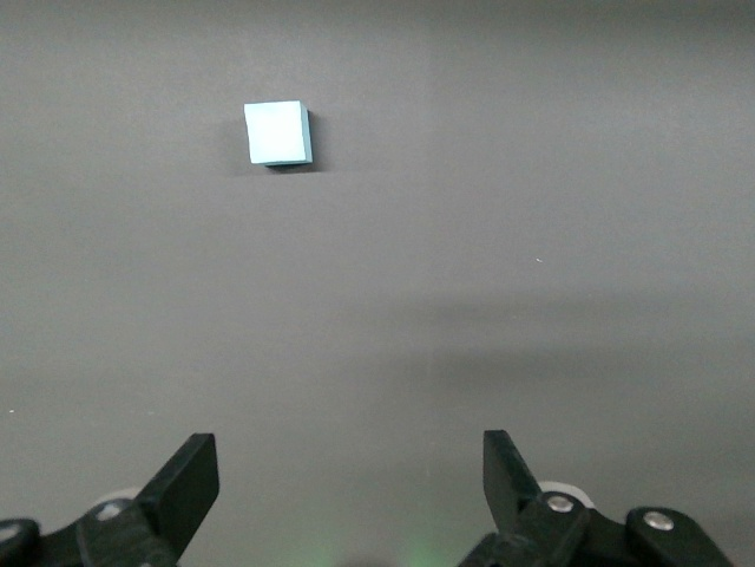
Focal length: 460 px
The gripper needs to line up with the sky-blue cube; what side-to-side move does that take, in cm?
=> 10.1 left
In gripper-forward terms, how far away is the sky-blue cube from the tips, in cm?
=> 33.8
